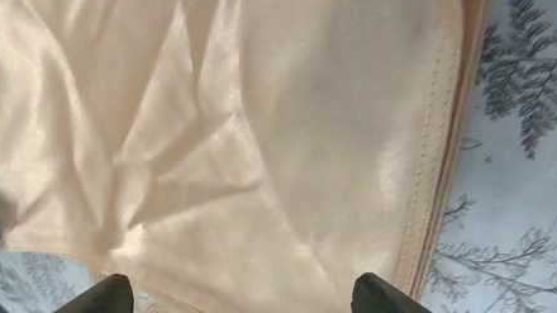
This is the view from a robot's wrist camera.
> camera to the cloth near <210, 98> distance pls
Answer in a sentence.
In camera coordinates, the cloth near <210, 98> has a depth of 0.214 m.
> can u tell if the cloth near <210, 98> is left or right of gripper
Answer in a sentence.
Aligning the TCP with the cloth near <210, 98> requires a shift to the left.
